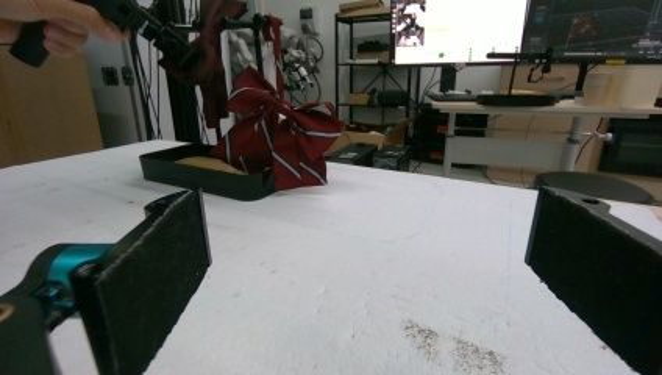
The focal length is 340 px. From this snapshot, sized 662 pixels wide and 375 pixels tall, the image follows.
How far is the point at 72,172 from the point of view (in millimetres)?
477

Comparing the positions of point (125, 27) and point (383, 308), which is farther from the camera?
point (125, 27)

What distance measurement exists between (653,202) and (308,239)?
1.152m

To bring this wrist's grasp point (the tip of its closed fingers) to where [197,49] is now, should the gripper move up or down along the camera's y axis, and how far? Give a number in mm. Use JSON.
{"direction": "up", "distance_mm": 156}

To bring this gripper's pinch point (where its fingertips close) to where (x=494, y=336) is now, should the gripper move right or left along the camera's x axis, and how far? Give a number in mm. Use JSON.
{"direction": "right", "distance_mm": 80}

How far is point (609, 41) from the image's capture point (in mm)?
1417

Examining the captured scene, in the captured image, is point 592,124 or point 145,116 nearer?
point 145,116

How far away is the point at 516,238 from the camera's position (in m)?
0.286

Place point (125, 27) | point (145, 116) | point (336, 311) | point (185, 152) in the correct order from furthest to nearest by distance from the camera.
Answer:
point (145, 116), point (185, 152), point (125, 27), point (336, 311)

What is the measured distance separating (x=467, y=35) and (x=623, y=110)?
702 mm

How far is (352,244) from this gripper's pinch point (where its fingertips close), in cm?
17.1

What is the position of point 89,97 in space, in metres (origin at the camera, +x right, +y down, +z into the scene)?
(-1.285, -0.482, 1.794)

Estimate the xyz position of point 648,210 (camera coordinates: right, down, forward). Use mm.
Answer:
(330, 23, 349)

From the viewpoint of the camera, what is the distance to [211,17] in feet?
1.246

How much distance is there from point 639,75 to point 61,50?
166.2 cm

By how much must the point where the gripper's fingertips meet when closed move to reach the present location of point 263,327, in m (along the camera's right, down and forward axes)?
(-0.047, 0.070, 0.078)

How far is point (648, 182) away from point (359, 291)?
262.5 centimetres

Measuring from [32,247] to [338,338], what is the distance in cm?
27.1

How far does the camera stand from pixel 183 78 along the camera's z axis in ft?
1.174

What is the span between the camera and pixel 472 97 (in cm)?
149.5

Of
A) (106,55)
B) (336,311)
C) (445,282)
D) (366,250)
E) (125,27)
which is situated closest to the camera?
(336,311)

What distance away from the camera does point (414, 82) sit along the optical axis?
10.207 ft

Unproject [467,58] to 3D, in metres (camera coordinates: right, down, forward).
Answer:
(0.658, -0.620, 1.615)

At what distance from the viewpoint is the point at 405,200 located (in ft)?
1.214

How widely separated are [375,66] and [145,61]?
2321 millimetres

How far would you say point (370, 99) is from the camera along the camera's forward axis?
3140 mm
